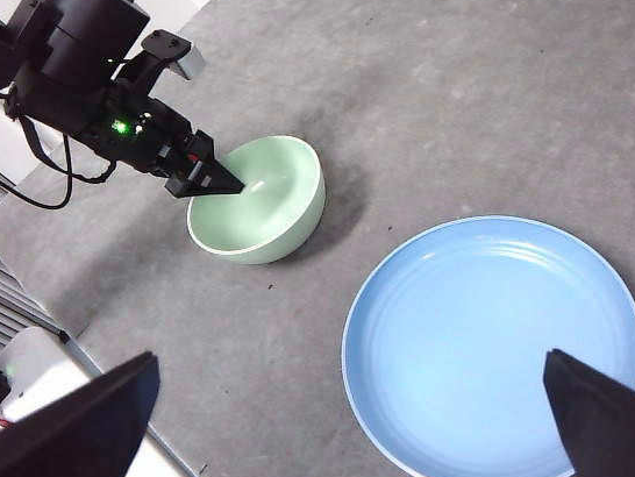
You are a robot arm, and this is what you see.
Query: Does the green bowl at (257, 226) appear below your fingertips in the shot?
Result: No.
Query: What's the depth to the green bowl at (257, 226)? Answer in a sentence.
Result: It's 52.0 centimetres away.
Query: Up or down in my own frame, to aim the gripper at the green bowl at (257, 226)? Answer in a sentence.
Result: In the gripper's frame, the vertical direction toward the green bowl at (257, 226) is down.
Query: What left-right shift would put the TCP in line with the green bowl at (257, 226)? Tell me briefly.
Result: Just about 9.3 centimetres to the left.
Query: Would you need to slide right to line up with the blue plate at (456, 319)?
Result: yes
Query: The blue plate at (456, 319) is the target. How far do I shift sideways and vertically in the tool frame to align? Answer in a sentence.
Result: Go 7.8 centimetres to the right and 12.4 centimetres down.
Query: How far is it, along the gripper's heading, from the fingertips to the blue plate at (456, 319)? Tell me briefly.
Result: 23.9 centimetres from the fingertips.
